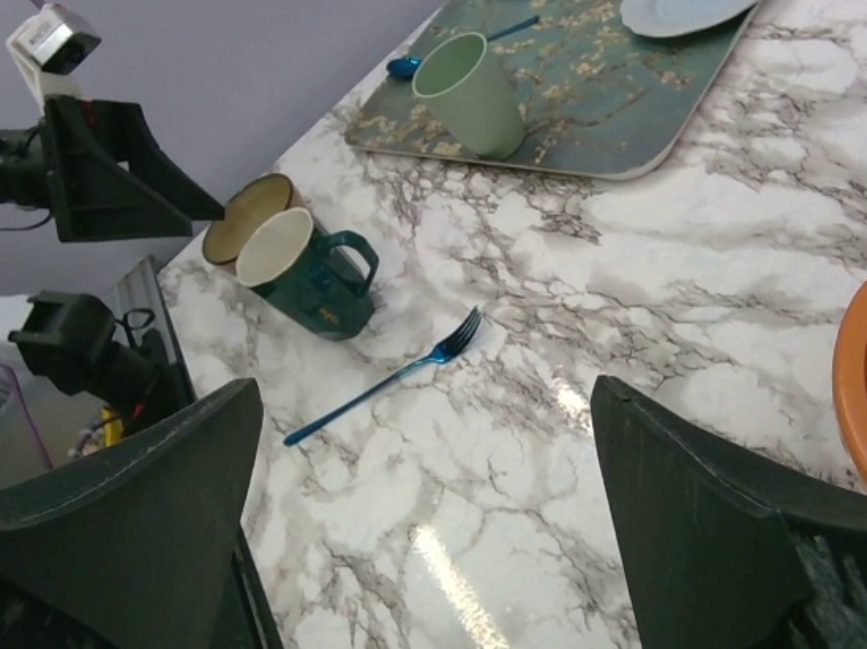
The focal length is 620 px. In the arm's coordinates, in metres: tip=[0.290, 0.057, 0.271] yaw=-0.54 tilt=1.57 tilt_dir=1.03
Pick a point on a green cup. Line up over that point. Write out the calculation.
Green cup: at (468, 78)
Spot straight below the gripper: (672, 626)
Gap right in the picture ≈ -0.049 m
Gap up in the picture ≈ 0.411 m
Picture right, in the arm's axes = (cos(yaw), sin(yaw)) = (cos(-0.54), sin(-0.54)) = (0.858, -0.514)
Picture up, in the arm's axes = (-sin(yaw), cos(yaw)) = (0.514, 0.858)
Move = gap right × picture right + gap up × picture up = -0.049 × (0.858, -0.514) + 0.411 × (0.514, 0.858) = (0.169, 0.378) m
New position = tip + move = (0.290, 0.057) + (0.169, 0.378) = (0.459, 0.435) m
Distance to move = √(0.169² + 0.378²) = 0.414 m
Lined up before the move (within 0.02 m)? 0.414 ≥ 0.02, so no
